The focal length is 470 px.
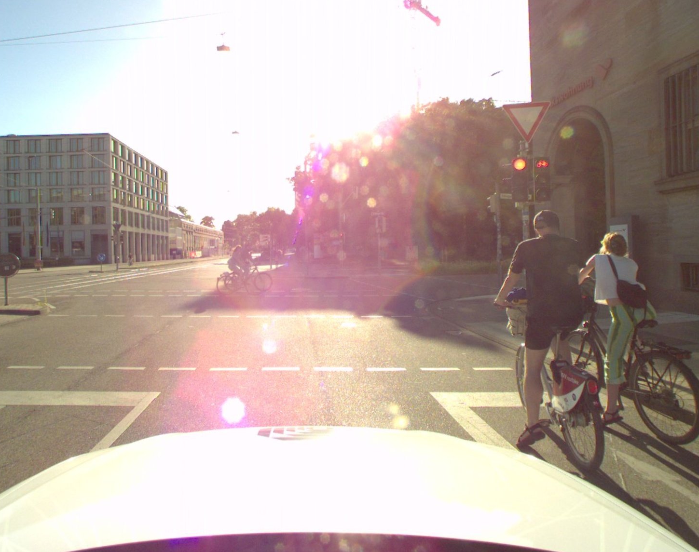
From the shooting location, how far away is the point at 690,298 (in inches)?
385

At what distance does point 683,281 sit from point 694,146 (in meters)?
2.55

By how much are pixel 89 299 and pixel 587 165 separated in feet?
52.4

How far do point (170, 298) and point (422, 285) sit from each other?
10323 millimetres

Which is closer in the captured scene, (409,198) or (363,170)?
(409,198)

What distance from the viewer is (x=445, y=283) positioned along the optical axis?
2070 centimetres

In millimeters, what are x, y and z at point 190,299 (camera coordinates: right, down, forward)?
(-5241, 768, 14688)

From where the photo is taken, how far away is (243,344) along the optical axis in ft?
25.5

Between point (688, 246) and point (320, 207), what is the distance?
39352 millimetres

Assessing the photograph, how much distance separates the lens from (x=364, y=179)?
152 ft

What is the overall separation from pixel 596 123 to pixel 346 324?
7905mm

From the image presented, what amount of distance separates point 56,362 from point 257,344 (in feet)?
10.2

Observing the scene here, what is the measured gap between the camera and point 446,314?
11.8 m

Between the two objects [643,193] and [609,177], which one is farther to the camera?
[609,177]

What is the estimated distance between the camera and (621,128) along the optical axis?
37.1ft

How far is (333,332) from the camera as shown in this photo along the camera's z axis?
29.9 ft

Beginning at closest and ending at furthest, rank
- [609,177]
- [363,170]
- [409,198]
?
[609,177] → [409,198] → [363,170]

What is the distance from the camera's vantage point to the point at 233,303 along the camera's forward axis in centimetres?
1362

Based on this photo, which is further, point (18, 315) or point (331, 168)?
point (331, 168)

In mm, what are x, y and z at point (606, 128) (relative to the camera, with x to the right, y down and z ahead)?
(5916, -3448, 11723)

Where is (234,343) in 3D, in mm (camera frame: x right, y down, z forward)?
(-2017, 1134, 7883)

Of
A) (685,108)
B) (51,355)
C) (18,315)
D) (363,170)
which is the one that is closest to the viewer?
(51,355)

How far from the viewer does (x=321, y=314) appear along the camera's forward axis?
11.7 m
